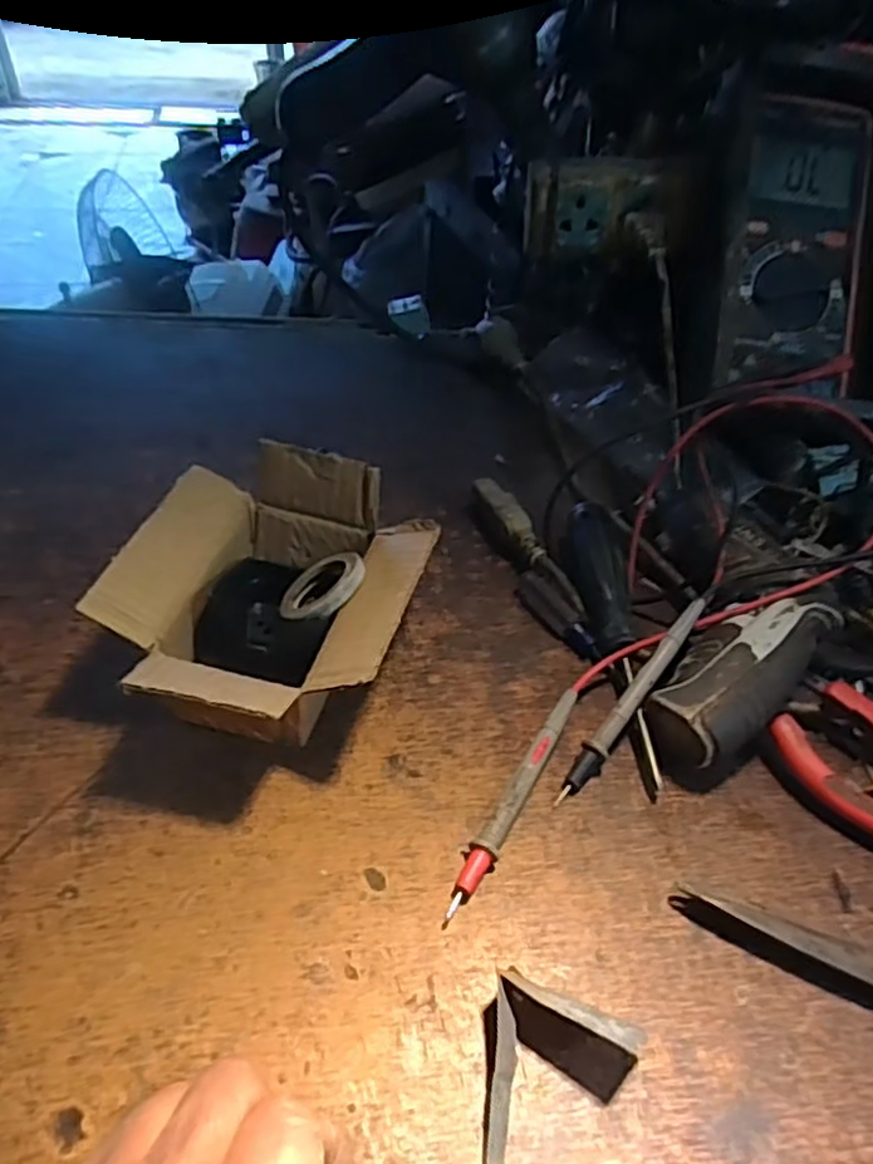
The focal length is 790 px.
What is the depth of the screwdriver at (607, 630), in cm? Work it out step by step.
Edge pixels: (605, 508), (651, 801)
Actual span across the line of sight ≈ 14.8 cm
Span in the image = √((651 - 605)² + (801 - 508)²) = 297 px
Depth = focal length × actual span / span in the image = 790 × 14.8 / 297 = 39.4 cm
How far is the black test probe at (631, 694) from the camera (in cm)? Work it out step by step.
Edge pixels: (696, 598), (557, 806)
Actual span across the line of sight ≈ 11.6 cm
Span in the image = √((696 - 557)² + (806 - 598)²) = 250 px
Depth = focal length × actual span / span in the image = 790 × 11.6 / 250 = 36.7 cm
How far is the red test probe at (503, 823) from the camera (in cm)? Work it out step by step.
Edge pixels: (578, 696), (444, 917)
Actual span across the line of sight ≈ 11.1 cm
Span in the image = √((578 - 444)² + (917 - 696)²) = 258 px
Depth = focal length × actual span / span in the image = 790 × 11.1 / 258 = 34.0 cm
